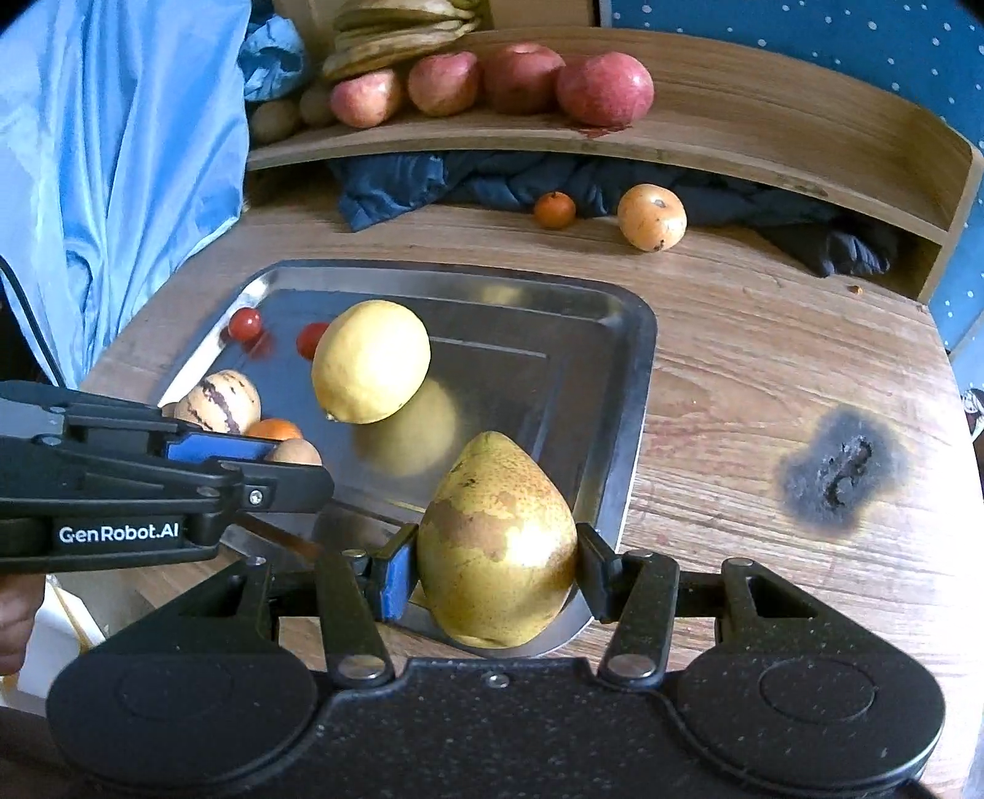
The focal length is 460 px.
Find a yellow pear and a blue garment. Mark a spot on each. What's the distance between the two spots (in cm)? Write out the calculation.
Yellow pear: pixel (497, 539), depth ≈ 11.3 cm
Blue garment: pixel (152, 179), depth ≈ 31.9 cm
Gap in the image plane ≈ 44.7 cm
Depth gap = 31.9 − 11.3 = 20.6 cm
Straight-line distance = √(gap in the image plane² + depth gap²) = √(44.7² + 20.6²) = 49.2 cm
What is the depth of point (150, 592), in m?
0.190
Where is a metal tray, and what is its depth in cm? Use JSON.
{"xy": [545, 362], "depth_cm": 24.1}
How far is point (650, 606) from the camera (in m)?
0.073
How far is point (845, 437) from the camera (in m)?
0.188
